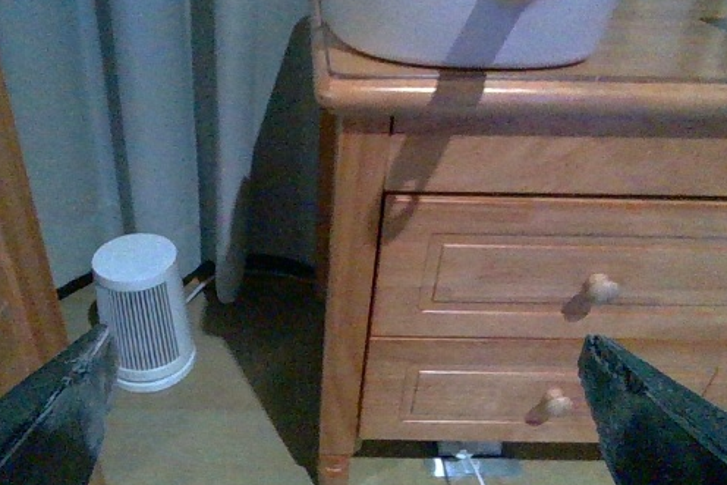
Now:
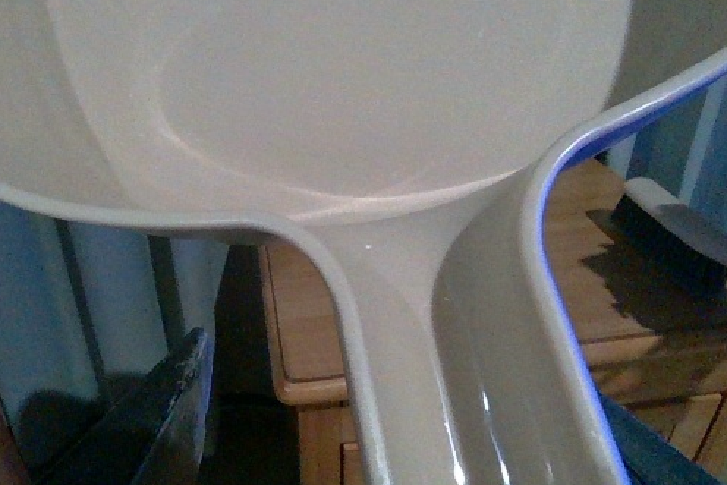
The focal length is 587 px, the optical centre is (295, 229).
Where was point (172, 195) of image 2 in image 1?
out of view
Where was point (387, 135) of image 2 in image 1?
out of view
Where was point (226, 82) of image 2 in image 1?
out of view
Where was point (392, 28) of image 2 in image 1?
out of view
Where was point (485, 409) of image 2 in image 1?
moved
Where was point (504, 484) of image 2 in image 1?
moved
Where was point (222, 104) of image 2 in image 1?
out of view
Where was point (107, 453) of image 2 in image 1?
on the gripper
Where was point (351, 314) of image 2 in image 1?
moved
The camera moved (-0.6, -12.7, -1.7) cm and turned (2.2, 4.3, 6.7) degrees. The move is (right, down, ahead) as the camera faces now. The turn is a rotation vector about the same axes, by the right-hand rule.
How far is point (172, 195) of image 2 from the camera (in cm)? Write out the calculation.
Match in image 1: out of view, so can't triangulate
Estimated depth ≈ 16.8 cm
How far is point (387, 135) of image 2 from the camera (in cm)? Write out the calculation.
Match in image 1: out of view, so can't triangulate
Estimated depth ≈ 16.1 cm
